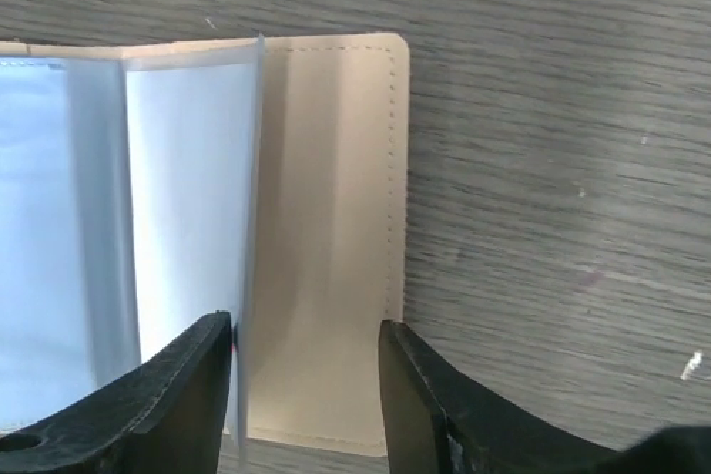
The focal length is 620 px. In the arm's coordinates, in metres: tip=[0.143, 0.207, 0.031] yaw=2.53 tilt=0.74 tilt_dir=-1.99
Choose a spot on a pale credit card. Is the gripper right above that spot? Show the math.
Pale credit card: pixel (180, 194)
Spot straight below the gripper: (313, 315)
Error right in the picture: about -0.035 m
Error up in the picture: about 0.033 m
Picture right, in the arm's axes = (cos(yaw), sin(yaw)) = (cos(2.53), sin(2.53)) = (-0.819, 0.574)
Picture up, in the arm's axes = (-sin(yaw), cos(yaw)) = (-0.574, -0.819)
Move = error right * picture right + error up * picture up = -0.035 * (-0.819, 0.574) + 0.033 * (-0.574, -0.819) = (0.010, -0.047) m
New position = tip + move = (0.143, 0.207) + (0.010, -0.047) = (0.153, 0.160) m
Distance to move = sqrt(0.010^2 + (-0.047)^2) = 0.048 m
Lined up (within 0.02 m)? 0.048 >= 0.02, so no
